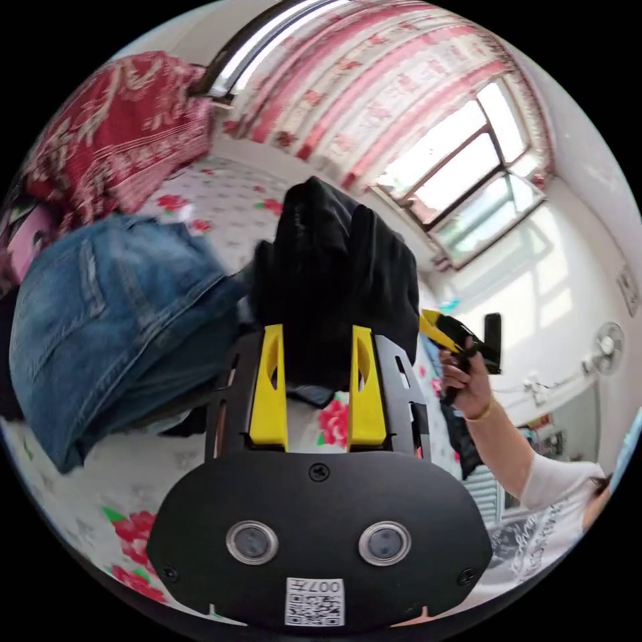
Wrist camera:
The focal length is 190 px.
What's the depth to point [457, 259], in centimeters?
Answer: 175.8
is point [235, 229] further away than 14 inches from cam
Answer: yes
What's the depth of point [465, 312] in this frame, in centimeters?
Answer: 179.7
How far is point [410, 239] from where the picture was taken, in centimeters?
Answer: 168.7
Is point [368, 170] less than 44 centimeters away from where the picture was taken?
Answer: no
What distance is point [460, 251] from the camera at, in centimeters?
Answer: 174.8
